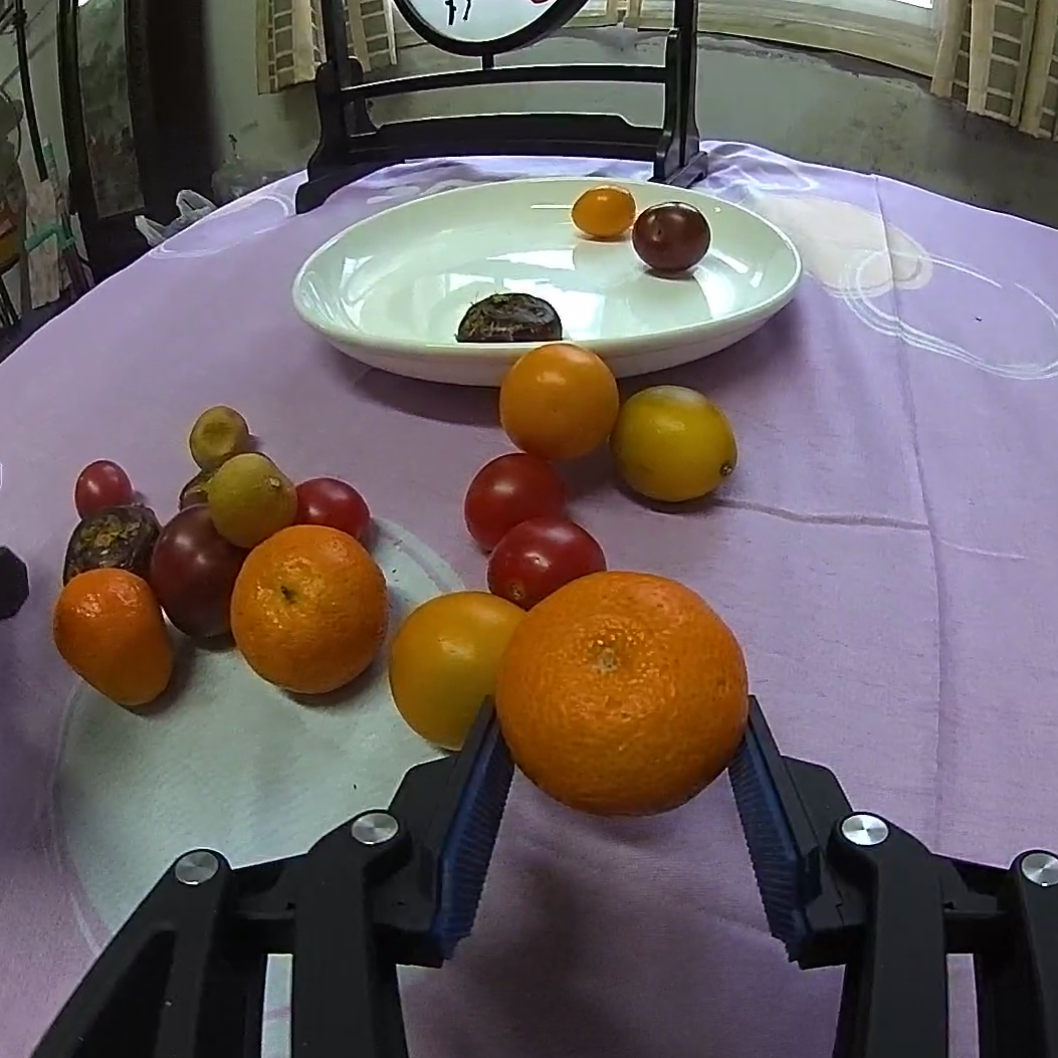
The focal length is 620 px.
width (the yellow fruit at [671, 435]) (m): 0.038
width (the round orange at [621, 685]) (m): 0.044
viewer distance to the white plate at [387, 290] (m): 0.300
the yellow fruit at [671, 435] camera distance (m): 0.185
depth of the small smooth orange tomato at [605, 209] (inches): 13.0
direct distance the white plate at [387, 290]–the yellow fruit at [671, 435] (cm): 21.3
